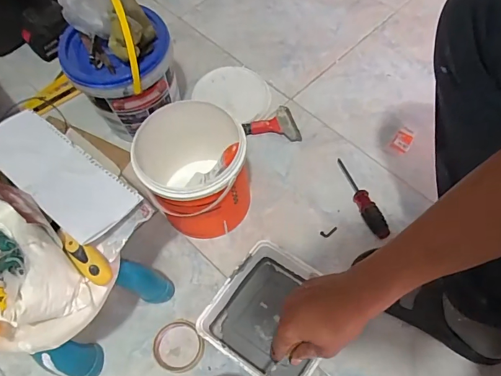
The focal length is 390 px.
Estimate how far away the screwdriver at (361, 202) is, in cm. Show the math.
Edge pixels: (337, 159), (386, 238)
Physical span across the line of sight ≈ 18.2 cm
Span in pixels = √((386 - 337)² + (238 - 159)²) = 93 px
Distance = focal length · physical span / span in pixels = 390 · 18.2 / 93 = 76.3 cm
